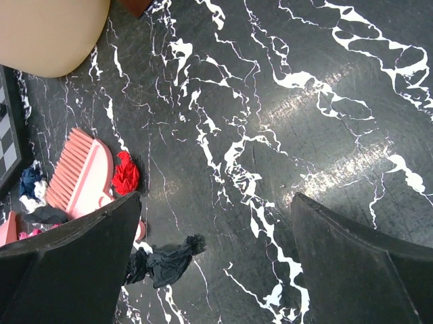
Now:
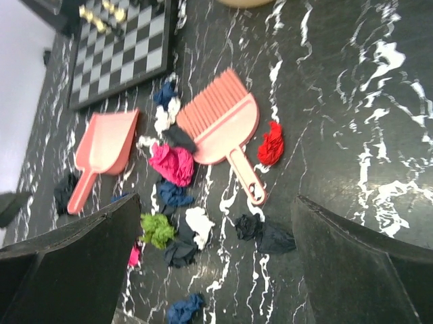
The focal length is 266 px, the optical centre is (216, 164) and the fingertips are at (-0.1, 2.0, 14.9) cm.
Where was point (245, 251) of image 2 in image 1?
[150, 296]
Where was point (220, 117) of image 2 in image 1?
[79, 175]
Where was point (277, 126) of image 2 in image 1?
[124, 154]
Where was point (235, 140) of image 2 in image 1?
[98, 188]
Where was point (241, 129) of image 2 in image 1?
[99, 175]
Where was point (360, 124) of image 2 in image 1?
[186, 113]
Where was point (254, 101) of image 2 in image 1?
[100, 144]
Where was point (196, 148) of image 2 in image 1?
[70, 216]
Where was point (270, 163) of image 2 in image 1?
[130, 190]
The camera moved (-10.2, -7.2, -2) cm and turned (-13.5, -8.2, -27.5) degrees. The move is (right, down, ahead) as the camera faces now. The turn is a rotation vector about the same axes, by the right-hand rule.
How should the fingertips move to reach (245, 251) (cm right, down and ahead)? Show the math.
In image 1: (150, 296)
Lens distortion: small
Corrected for the turn = (150, 296) rotated by (13.5, 8.2, 27.5) degrees = (157, 193)
Disparity in x = 157 - 245 = -88 px
Pixels from centre = 157 - 216 = -59 px
Depth = (focal length · move right - pixels from centre · move ahead) / disparity = (266 · (-10.2) - (-59) · (-2)) / (-88) = (-2713.2 - 118) / (-88) = -2831.2 / (-88) = 32.2 cm
Right of the camera = (x - centre x) · depth / focal length = (245 - 216) · 32.2 / 266 = 3.5 cm
Down from the camera = (y - centre y) · depth / focal length = (251 - 164) · 32.2 / 266 = 10.5 cm
Offset = (right, down, depth) - fingertips = (3.5, 10.5, 32.2) - (-0.1, 2.0, 14.9) = (3.6, 8.5, 17.3) cm
Between the fingers? no
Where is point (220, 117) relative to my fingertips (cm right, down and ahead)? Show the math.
In image 1: (79, 175)
Lens distortion: small
Corrected for the turn = (79, 175) rotated by (13.5, 8.2, 27.5) degrees = (143, 60)
Disparity in x = 143 - 220 = -77 px
Pixels from centre = 143 - 216 = -73 px
Depth = (focal length · move right - pixels from centre · move ahead) / disparity = (266 · (-10.2) - (-73) · (-2)) / (-77) = (-2713.2 - 146) / (-77) = -2859.2 / (-77) = 37.1 cm
Right of the camera = (x - centre x) · depth / focal length = (220 - 216) · 37.1 / 266 = 0.6 cm
Down from the camera = (y - centre y) · depth / focal length = (117 - 164) · 37.1 / 266 = -6.6 cm
Offset = (right, down, depth) - fingertips = (0.6, -6.6, 37.1) - (-0.1, 2.0, 14.9) = (0.7, -8.6, 22.2) cm
Between the fingers? no
